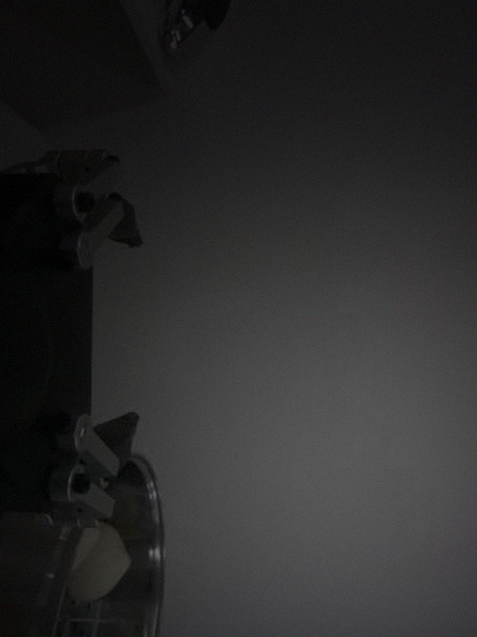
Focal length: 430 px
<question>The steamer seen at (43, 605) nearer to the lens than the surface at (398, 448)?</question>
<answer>Yes.</answer>
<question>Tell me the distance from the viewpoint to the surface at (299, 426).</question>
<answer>25.7 inches.</answer>
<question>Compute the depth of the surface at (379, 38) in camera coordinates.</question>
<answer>25.8 inches.</answer>
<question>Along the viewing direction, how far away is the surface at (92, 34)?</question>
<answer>27.9 inches.</answer>
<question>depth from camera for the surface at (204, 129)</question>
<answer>26.9 inches.</answer>
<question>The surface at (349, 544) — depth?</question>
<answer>25.2 inches.</answer>
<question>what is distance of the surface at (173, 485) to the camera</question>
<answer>26.5 inches.</answer>
